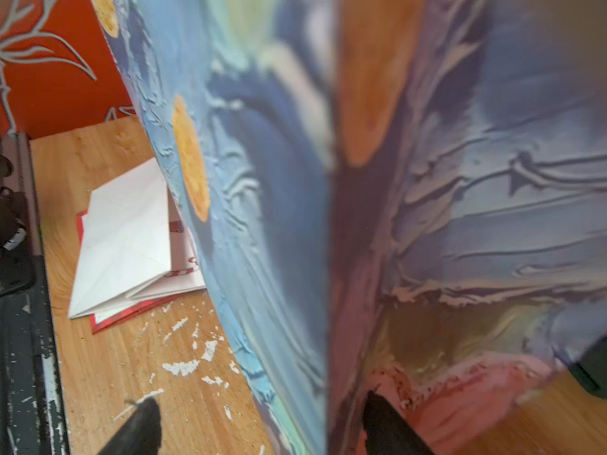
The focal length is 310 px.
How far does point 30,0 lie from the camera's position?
48.8cm

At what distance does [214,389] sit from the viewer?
0.303 meters

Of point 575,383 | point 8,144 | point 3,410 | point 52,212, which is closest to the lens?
point 3,410

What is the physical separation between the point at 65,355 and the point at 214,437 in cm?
18.8

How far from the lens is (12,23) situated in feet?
1.599

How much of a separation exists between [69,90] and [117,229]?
0.407m

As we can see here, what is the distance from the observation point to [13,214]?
388 mm

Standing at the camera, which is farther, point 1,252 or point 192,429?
point 1,252

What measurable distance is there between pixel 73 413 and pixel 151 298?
5.05 inches

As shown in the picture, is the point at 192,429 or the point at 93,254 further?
the point at 93,254

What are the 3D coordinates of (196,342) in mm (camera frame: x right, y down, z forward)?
(-123, 121, 333)

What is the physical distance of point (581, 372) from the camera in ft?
1.188

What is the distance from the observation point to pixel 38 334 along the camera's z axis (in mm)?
316

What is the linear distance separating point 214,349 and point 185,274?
0.312ft

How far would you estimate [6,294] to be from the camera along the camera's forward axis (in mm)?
340

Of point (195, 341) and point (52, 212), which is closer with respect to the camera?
point (195, 341)

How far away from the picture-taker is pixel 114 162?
538mm

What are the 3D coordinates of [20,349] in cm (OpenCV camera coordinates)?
(-31.7, 12.8, 30.2)

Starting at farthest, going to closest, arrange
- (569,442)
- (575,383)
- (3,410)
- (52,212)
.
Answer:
1. (52,212)
2. (575,383)
3. (569,442)
4. (3,410)

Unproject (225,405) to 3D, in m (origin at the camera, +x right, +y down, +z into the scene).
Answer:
(-0.079, 0.165, 0.294)

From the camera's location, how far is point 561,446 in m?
0.316

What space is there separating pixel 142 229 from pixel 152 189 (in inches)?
2.66

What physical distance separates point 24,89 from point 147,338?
0.567 metres
